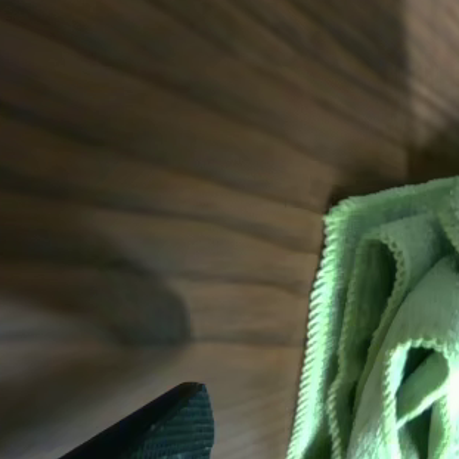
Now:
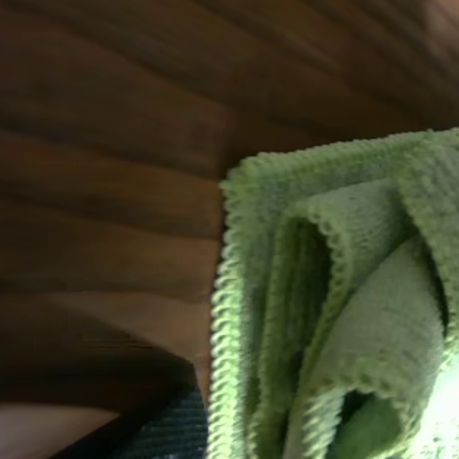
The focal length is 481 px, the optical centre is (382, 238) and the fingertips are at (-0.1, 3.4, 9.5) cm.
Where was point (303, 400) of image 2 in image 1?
[385, 355]
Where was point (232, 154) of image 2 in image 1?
[333, 198]
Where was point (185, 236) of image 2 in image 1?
[299, 251]
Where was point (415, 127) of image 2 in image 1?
[447, 174]
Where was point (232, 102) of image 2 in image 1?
[337, 165]
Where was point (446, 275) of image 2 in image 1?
out of view
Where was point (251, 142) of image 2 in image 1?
[346, 190]
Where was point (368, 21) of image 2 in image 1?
[417, 105]
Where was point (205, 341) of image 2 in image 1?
[303, 326]
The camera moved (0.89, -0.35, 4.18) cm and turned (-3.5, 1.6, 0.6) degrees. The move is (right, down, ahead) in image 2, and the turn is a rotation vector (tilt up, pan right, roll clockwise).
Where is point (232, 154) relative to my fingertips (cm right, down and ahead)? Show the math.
Match in image 1: (333, 198)
Lens distortion: small
With the camera's turn undone = (333, 198) rotated by (3.5, -1.6, -0.6) degrees = (318, 169)
Shift in x = 318 − 232 = 86 px
Pixels from centre = 318 − 382 = -64 px
Depth = (focal length × move right − pixels from centre × move ahead) / shift = (481 × 0.89 − (-64) × 4.18) / 86 = (428.09 − (-267.52)) / 86 = 695.61 / 86 = 8.1 cm
Right of the camera = (x − centre x) × depth / focal length = (232 − 382) × 8.1 / 481 = -2.5 cm
Down from the camera = (y − centre y) × depth / focal length = (154 − 238) × 8.1 / 481 = -1.4 cm
Offset = (right, down, depth) − fingertips = (-2.5, -1.4, 8.1) − (-0.1, 3.4, 9.5) = (-2.4, -4.8, -1.4) cm
Would the fingertips close on that exact spot? no
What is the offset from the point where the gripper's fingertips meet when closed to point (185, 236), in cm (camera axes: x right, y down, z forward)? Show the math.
Match in image 1: (299, 251)
Lens distortion: small
With the camera's turn undone = (299, 251) rotated by (3.5, -1.6, -0.6) degrees = (285, 223)
Shift in x = 285 − 185 = 100 px
Pixels from centre = 285 − 382 = -97 px
Depth = (focal length × move right − pixels from centre × move ahead) / shift = (481 × 0.89 − (-97) × 4.18) / 100 = (428.09 − (-405.46)) / 100 = 833.55 / 100 = 8.3 cm
Right of the camera = (x − centre x) × depth / focal length = (185 − 382) × 8.3 / 481 = -3.4 cm
Down from the camera = (y − centre y) × depth / focal length = (236 − 238) × 8.3 / 481 = 0.0 cm
Offset = (right, down, depth) − fingertips = (-3.4, 0.0, 8.3) − (-0.1, 3.4, 9.5) = (-3.3, -3.4, -1.2) cm
Would the fingertips close on that exact spot? no
